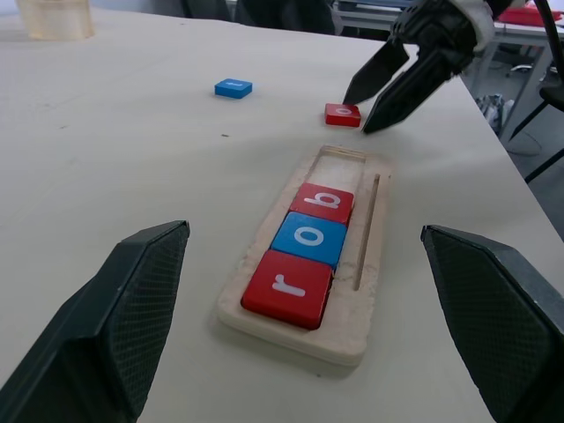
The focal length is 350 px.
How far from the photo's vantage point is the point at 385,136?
0.925 feet

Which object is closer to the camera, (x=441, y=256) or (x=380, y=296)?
(x=441, y=256)

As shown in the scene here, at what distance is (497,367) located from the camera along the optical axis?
2.68 inches

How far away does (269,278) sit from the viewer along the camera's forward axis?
0.137 meters

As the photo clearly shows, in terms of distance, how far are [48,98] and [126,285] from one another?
0.330 m

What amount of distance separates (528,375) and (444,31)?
24.8 centimetres

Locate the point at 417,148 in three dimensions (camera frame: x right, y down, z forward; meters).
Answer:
(0.105, -0.051, 0.267)

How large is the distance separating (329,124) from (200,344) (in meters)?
0.222

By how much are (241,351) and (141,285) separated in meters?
0.068

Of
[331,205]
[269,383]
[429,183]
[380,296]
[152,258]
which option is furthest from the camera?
[429,183]

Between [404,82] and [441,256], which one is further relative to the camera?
[404,82]

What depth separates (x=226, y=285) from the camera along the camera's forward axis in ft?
0.455

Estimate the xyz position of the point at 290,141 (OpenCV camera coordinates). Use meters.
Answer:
(0.007, -0.056, 0.267)

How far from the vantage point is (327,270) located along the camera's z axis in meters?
0.143

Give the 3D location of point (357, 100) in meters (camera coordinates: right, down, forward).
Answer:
(0.073, -0.109, 0.332)

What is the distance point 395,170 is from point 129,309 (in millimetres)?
212

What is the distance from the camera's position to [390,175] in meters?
0.222

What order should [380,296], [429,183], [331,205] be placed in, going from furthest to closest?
[429,183] → [331,205] → [380,296]

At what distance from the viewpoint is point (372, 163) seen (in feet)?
0.762

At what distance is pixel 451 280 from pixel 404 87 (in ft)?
0.685

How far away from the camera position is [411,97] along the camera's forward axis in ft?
0.855

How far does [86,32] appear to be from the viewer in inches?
20.25
